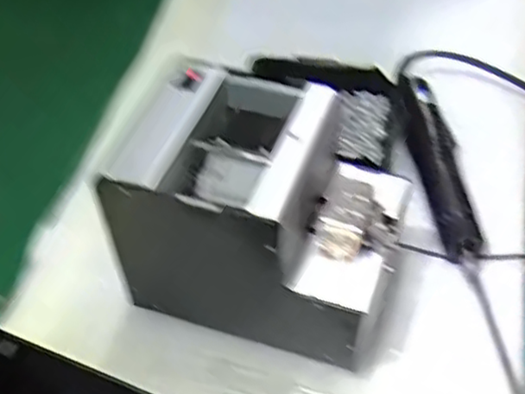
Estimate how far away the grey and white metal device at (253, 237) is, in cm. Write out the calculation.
Opposite edges: (97, 180), (397, 271)
Actual span ≈ 22.3 cm
Span in the image = sqrt((397 - 97)^2 + (271 - 180)^2) = 313 px
Focal length ≈ 690 px
Distance = focal length * actual span / span in the image = 690 * 22.3 / 313 = 49.2 cm
